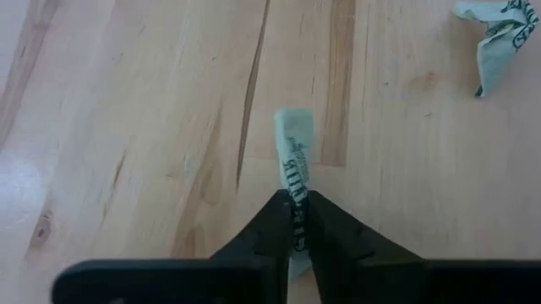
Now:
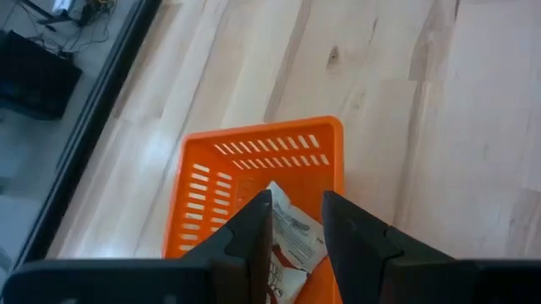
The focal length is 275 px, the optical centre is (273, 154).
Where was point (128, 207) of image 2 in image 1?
out of view
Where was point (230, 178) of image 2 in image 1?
out of view
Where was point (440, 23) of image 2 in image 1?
[220, 191]
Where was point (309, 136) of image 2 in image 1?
out of view
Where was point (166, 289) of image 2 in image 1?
on the gripper
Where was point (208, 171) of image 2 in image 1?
out of view
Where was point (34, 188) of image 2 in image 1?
out of view
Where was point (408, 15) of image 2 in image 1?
[173, 165]
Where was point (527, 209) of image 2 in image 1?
out of view
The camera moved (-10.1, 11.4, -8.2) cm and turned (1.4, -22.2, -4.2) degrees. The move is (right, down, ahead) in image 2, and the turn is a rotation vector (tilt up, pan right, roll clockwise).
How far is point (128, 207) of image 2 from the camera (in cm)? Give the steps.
In image 1: out of view, so can't triangulate
Depth: about 27.7 cm
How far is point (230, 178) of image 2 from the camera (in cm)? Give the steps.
In image 1: out of view, so can't triangulate
Depth: about 22.1 cm
